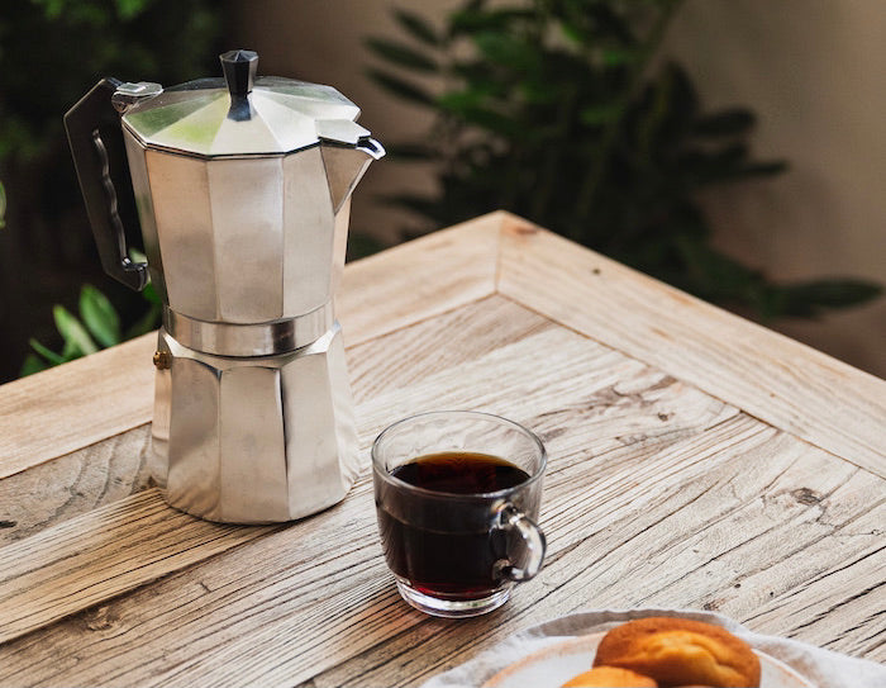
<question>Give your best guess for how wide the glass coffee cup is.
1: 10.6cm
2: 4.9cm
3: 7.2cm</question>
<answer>3: 7.2cm</answer>
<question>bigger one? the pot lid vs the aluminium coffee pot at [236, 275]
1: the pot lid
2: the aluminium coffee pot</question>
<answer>2: the aluminium coffee pot</answer>
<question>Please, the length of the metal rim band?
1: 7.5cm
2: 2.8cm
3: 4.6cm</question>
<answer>1: 7.5cm</answer>
